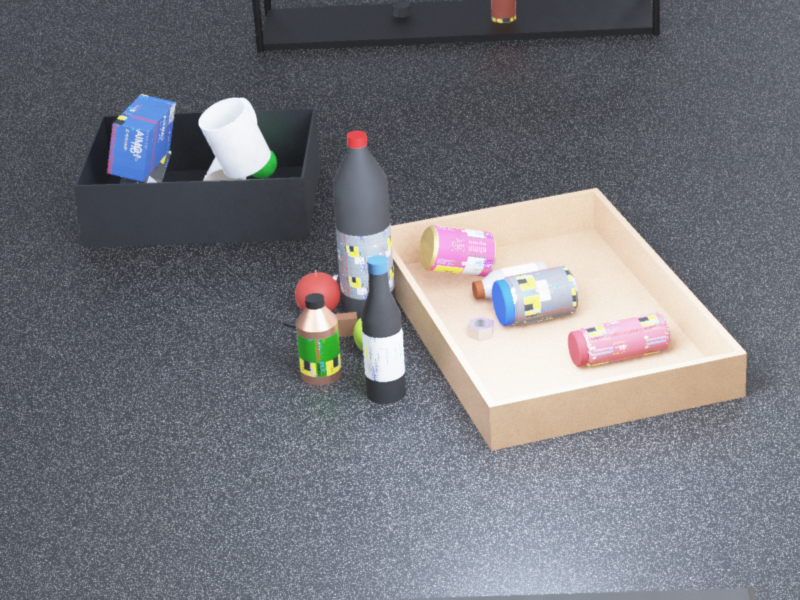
* **point-to-point distance the mug at x=235, y=137–pixel x=455, y=258:** 51 centimeters.
* **pixel x=75, y=172 rearward offset from the can at x=457, y=251:** 58 centimeters.
* **the bottle at x=360, y=221 z-depth:** 318 centimeters.
* **the jar at x=535, y=296 depth value:** 318 centimeters.
